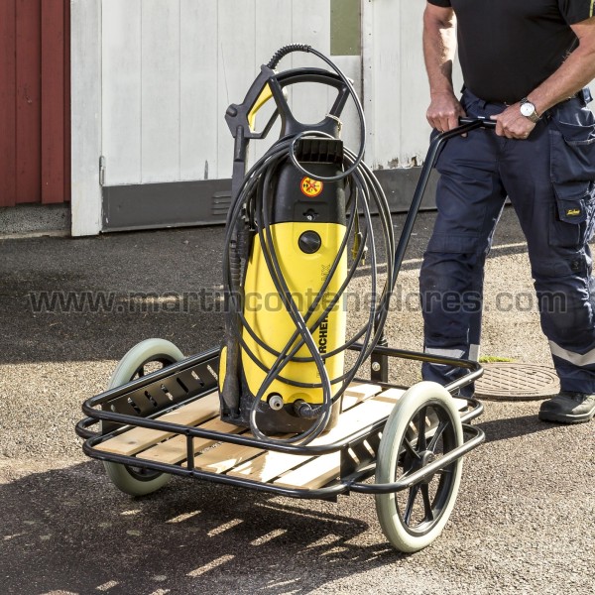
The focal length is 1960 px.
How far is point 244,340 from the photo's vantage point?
6307 mm

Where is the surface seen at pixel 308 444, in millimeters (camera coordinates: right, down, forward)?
(36, 466, 6216)

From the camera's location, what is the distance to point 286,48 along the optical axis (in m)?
6.09

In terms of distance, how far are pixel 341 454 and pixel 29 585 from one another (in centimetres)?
96

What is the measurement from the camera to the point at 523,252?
1309 cm

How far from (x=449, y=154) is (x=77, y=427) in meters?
2.29

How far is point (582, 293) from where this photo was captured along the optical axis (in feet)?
25.2

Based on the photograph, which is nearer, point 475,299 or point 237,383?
point 237,383

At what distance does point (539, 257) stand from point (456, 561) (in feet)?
6.61

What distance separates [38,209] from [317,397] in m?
6.94

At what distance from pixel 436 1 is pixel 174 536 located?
2.75m

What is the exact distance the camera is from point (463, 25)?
24.6 feet

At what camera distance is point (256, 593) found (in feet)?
18.1

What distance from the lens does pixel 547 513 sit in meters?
6.51

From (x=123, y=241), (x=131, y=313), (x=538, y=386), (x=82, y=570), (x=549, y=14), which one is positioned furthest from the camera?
(x=123, y=241)

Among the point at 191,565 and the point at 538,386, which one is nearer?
the point at 191,565

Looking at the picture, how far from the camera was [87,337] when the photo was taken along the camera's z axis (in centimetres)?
955

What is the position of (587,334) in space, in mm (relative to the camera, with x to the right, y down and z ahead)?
(1157, 148, 7834)

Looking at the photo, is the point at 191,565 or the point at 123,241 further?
the point at 123,241

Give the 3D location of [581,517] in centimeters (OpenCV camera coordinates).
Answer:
(93, 72, 646)

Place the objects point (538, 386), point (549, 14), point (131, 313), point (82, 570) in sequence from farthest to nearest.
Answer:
1. point (131, 313)
2. point (538, 386)
3. point (549, 14)
4. point (82, 570)

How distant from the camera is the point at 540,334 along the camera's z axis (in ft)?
33.3

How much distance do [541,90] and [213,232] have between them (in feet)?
20.9
